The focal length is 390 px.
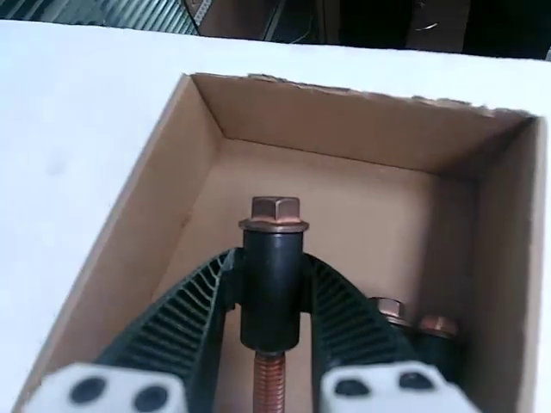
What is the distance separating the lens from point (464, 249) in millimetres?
178

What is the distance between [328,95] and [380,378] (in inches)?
4.98

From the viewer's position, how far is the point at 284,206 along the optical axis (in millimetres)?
123

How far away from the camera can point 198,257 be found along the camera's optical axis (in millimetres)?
200

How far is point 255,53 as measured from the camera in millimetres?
259

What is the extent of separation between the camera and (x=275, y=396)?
0.414 feet

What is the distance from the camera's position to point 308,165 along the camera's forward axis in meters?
0.212

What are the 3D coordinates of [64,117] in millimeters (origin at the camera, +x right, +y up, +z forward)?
(-148, 60, 263)

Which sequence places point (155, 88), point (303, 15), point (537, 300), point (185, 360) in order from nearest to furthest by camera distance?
point (185, 360) < point (537, 300) < point (155, 88) < point (303, 15)

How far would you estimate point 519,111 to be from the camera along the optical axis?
0.149m

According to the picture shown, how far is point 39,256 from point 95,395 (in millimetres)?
176

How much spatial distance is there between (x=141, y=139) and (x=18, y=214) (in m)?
0.085

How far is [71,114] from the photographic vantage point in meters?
0.264

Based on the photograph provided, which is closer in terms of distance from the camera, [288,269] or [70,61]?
[288,269]

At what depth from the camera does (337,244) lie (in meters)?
0.190

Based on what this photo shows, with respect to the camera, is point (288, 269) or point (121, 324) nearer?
point (288, 269)

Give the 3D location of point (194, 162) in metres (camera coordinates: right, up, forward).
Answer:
(-0.047, 0.024, 0.205)

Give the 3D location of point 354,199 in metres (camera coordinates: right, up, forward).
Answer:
(0.036, 0.004, 0.199)

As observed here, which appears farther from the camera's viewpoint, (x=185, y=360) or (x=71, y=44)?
(x=71, y=44)

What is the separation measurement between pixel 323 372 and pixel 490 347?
0.082m

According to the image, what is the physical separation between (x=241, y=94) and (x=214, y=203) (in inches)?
2.37

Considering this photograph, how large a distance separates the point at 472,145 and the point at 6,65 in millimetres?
335

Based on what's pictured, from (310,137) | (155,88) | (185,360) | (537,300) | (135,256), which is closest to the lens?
(185,360)
